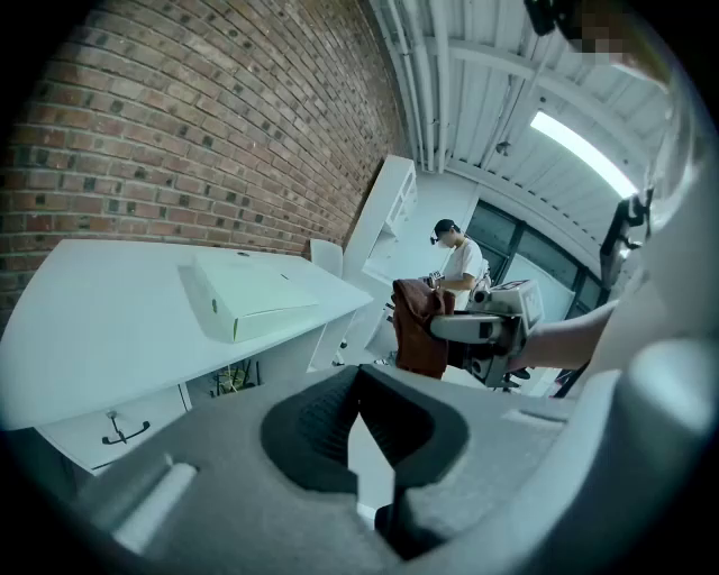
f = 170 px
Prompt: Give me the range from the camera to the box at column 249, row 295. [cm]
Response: 32.6 cm

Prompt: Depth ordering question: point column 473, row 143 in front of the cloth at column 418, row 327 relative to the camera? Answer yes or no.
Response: no

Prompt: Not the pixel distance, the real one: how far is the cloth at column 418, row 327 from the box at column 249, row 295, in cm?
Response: 33.1 cm

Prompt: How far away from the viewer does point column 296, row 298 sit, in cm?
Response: 41.7 cm

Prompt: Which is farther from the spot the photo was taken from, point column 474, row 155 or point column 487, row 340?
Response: point column 474, row 155

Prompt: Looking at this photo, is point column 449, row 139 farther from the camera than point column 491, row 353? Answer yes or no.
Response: yes

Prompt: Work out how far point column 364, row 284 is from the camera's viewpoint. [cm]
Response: 160.2 cm

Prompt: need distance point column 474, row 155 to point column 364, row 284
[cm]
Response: 250.6 cm

